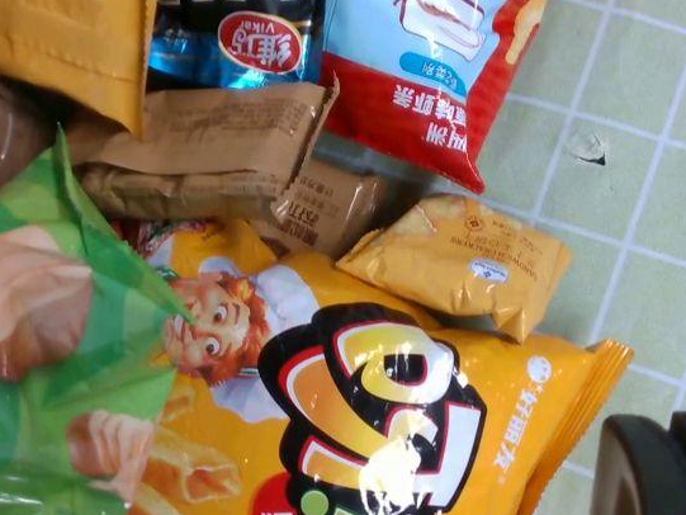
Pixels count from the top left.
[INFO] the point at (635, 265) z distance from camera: 32.8 cm.
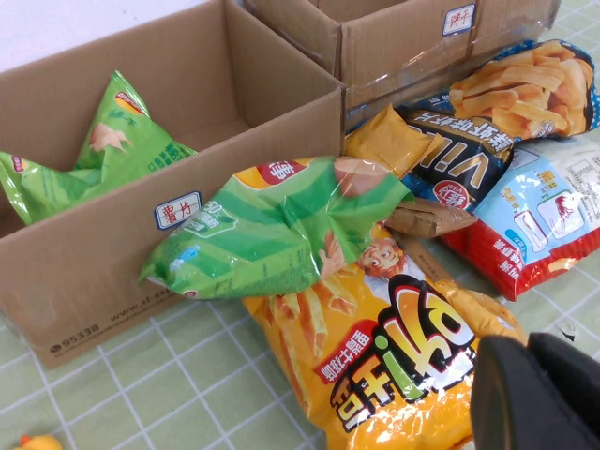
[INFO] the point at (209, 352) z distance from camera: 48.5 cm.
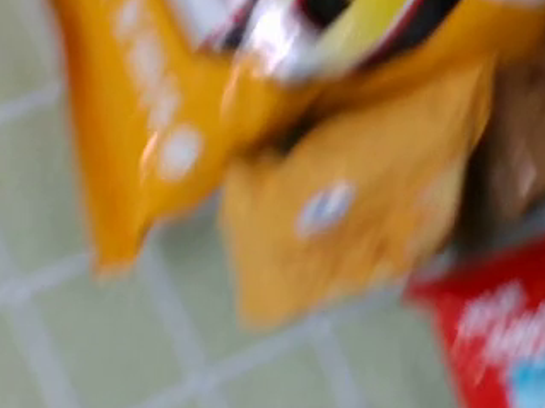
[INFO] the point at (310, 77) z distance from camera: 28.4 cm.
